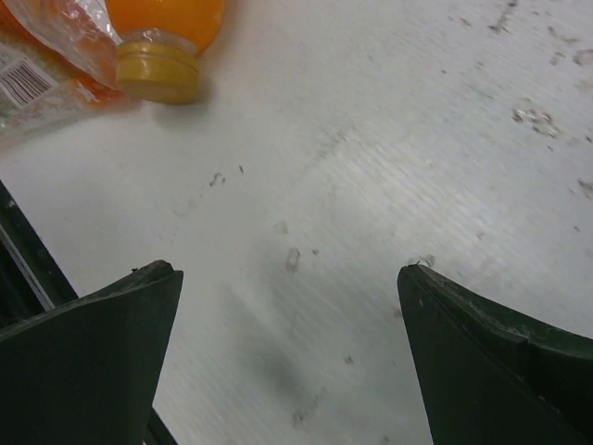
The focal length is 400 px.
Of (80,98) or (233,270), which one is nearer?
(233,270)

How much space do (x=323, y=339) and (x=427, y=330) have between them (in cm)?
7.3

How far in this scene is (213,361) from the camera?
20.1 cm

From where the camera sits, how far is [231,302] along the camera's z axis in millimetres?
203

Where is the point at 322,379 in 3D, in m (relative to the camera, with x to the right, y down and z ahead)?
(0.012, 0.071, 0.182)

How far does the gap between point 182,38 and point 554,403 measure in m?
0.21

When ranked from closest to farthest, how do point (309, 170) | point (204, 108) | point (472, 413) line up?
point (472, 413)
point (309, 170)
point (204, 108)

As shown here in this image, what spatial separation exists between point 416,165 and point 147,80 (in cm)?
13.5

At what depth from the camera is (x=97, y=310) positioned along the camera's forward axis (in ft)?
0.31

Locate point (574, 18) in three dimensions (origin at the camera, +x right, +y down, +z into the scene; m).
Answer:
(0.119, -0.087, 0.169)

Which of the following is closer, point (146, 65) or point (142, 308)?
point (142, 308)

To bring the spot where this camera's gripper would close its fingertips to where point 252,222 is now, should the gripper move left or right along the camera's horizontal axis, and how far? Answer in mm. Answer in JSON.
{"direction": "left", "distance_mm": 19}

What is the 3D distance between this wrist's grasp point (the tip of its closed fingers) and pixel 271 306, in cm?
5.2

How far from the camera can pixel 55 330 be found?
8.2 centimetres

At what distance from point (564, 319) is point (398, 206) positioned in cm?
7.8

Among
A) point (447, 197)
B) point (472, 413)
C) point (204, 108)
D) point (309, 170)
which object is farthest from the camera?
point (204, 108)

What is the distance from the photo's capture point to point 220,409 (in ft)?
0.64

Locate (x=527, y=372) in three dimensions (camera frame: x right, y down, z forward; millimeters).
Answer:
(40, 26, 69)

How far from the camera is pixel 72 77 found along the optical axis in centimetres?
22.2

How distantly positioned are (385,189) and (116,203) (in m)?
0.16

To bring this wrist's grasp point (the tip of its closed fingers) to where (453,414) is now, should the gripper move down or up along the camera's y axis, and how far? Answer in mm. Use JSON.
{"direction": "down", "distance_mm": 31}

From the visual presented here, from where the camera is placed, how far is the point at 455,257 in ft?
0.56

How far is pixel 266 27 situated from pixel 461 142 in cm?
12.3

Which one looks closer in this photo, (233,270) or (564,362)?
(564,362)

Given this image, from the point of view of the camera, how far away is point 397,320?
175 mm

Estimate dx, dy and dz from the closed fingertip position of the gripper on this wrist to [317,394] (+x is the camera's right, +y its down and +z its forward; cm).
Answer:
(1.2, 6.0, 3.2)

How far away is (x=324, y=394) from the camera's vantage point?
181 millimetres
